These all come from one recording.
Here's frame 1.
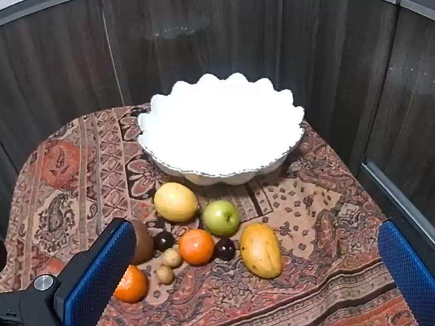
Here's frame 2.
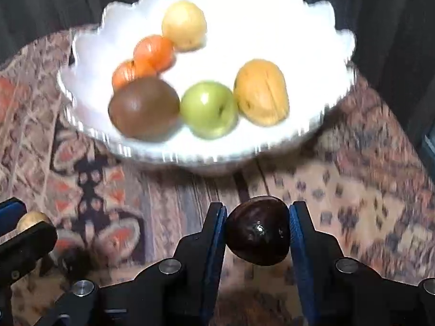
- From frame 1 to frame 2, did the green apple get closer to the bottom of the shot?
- no
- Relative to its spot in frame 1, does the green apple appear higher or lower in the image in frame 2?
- higher
